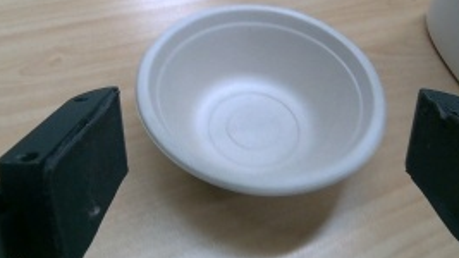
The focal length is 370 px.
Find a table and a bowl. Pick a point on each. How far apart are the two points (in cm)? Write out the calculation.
Table: at (9, 19), depth ≈ 28.1 cm
Bowl: at (260, 98), depth ≈ 25.0 cm
Gap across the image ≈ 19.9 cm
Depth gap = 28.1 − 25.0 = 3.1 cm
Straight-line distance = √(gap across the image² + depth gap²) = √(19.9² + 3.1²) = 20.1 cm
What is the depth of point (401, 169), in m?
0.23
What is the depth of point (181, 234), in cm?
19.1
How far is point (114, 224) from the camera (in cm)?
19.1
